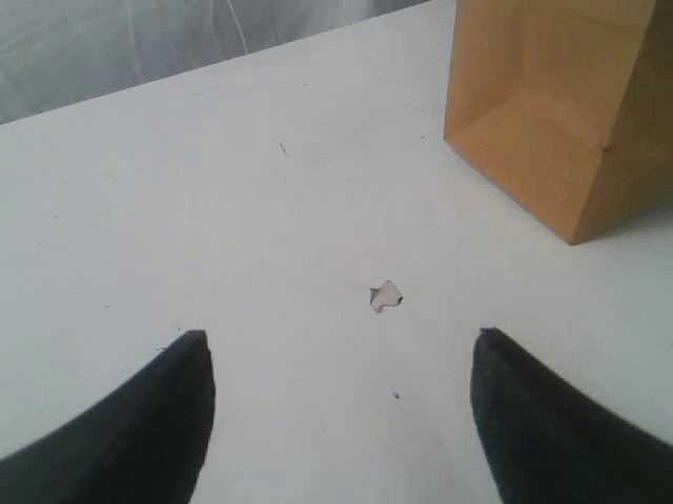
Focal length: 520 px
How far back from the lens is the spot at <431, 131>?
465 mm, roughly.
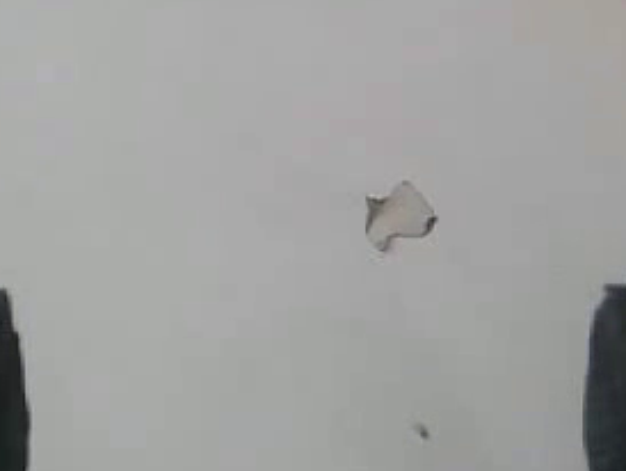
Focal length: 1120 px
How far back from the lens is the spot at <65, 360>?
315 mm, roughly.
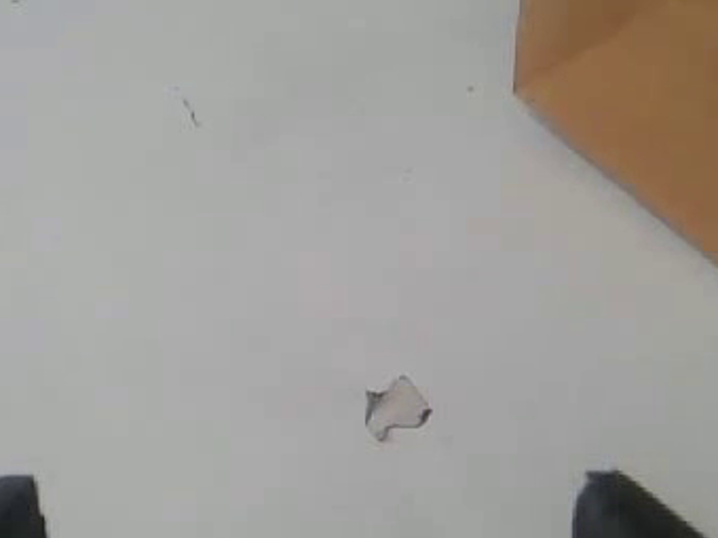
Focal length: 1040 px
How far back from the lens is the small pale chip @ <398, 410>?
326 mm, roughly.
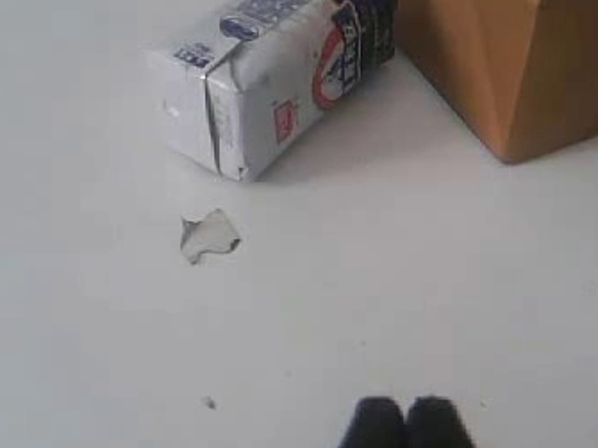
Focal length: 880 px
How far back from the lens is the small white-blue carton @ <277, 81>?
311 mm, roughly.
